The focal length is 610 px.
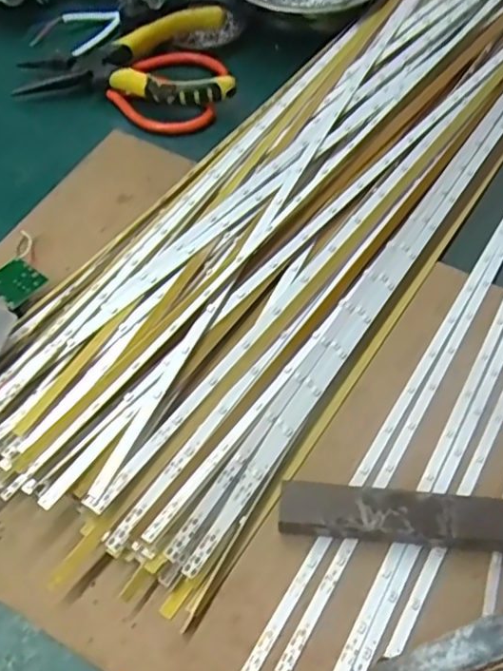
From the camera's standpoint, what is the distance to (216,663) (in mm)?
242

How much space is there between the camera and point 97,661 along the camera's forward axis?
0.244 m

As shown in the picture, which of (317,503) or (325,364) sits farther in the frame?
(325,364)

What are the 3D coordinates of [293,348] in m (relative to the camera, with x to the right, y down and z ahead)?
(0.021, 0.007, 0.302)

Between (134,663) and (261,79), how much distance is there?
0.390 metres

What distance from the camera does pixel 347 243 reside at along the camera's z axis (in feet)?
1.086

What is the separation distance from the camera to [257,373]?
0.293 m

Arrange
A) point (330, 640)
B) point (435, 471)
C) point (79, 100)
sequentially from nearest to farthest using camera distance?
point (330, 640) → point (435, 471) → point (79, 100)

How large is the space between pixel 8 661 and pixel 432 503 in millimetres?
190

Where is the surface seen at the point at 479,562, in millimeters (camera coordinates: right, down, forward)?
(101, 100, 260)

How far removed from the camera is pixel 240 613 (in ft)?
0.830

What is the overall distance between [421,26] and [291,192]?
0.556ft

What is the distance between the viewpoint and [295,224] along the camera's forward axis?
325mm

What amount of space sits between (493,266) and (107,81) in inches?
10.94

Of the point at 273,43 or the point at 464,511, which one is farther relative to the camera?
the point at 273,43

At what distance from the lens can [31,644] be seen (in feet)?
0.825

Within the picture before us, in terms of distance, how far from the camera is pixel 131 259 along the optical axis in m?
0.316

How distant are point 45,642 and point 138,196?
25.0cm

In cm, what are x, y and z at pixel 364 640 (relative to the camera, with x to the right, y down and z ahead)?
(4.7, 12.6, 24.3)

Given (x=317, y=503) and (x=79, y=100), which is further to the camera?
(x=79, y=100)

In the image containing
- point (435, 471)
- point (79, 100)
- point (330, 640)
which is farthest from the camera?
point (79, 100)

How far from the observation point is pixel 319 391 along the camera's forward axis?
294 mm
